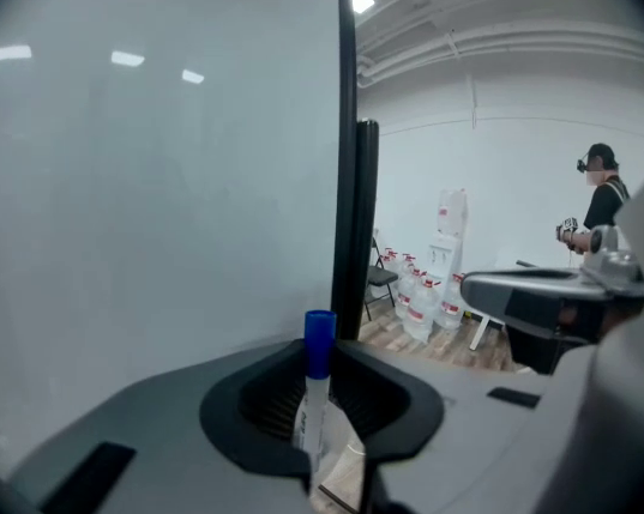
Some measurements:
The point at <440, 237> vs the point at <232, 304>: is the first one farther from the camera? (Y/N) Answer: Y
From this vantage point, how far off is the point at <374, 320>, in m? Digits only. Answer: 1.79
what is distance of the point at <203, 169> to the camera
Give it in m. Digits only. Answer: 0.07
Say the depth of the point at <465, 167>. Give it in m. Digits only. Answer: 1.59
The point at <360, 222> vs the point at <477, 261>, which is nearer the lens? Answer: point at <360, 222>
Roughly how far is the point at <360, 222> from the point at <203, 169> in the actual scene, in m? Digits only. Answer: 0.12
